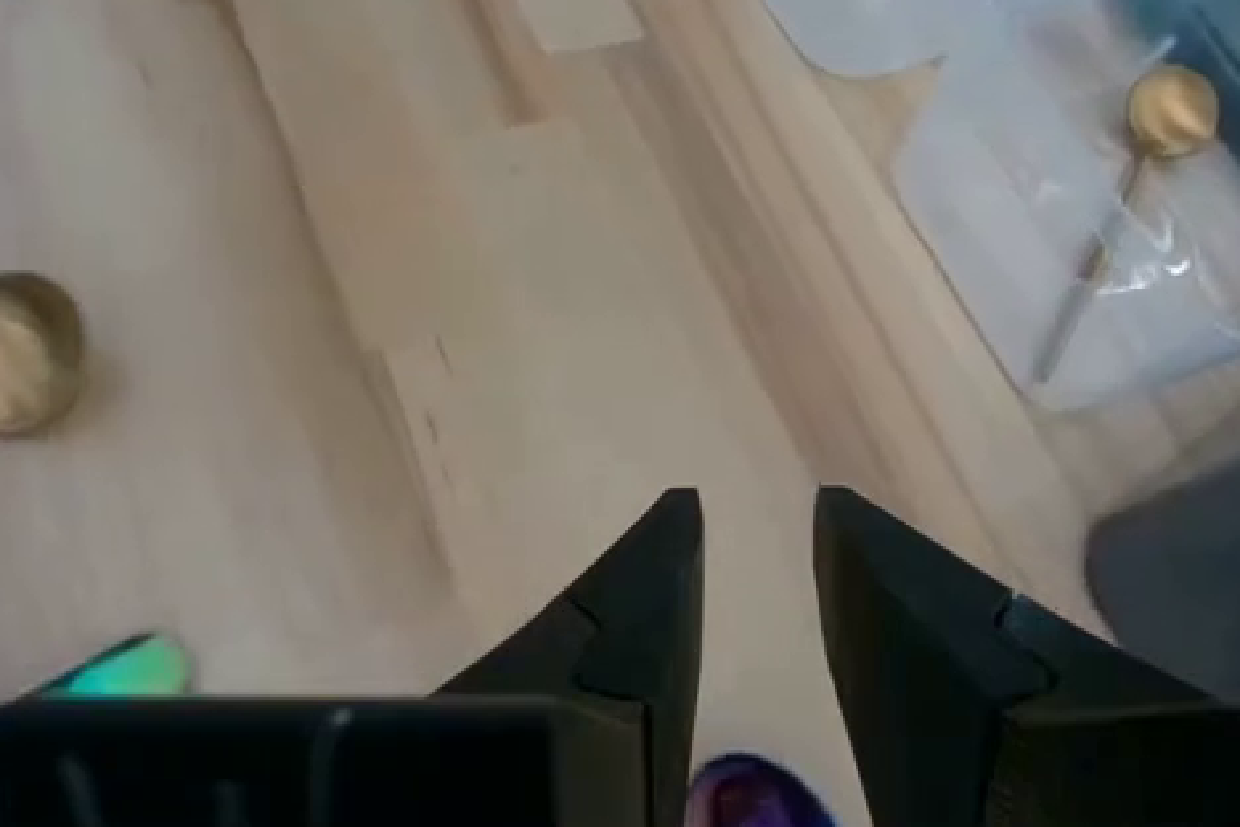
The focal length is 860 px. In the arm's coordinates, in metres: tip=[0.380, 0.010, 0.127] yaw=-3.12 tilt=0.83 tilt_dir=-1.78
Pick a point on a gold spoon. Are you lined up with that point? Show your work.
Gold spoon: pixel (9, 353)
Spot straight below the gripper: (602, 657)
Offset right in the picture: about -0.152 m
Offset up in the picture: about 0.062 m
Picture right, in the arm's axes = (cos(yaw), sin(yaw)) = (cos(-3.12), sin(-3.12)) = (-1.000, -0.022)
Picture up, in the arm's axes = (-sin(yaw), cos(yaw)) = (0.022, -1.000)
Move = offset right * picture right + offset up * picture up = -0.152 * (-1.000, -0.022) + 0.062 * (0.022, -1.000) = (0.153, -0.059) m
Goal = tip + move = (0.380, 0.010) + (0.153, -0.059) = (0.533, -0.049) m
Distance to move = sqrt(0.153^2 + (-0.059)^2) = 0.164 m
Lined up (within 0.02 m)? 0.164 >= 0.02, so no
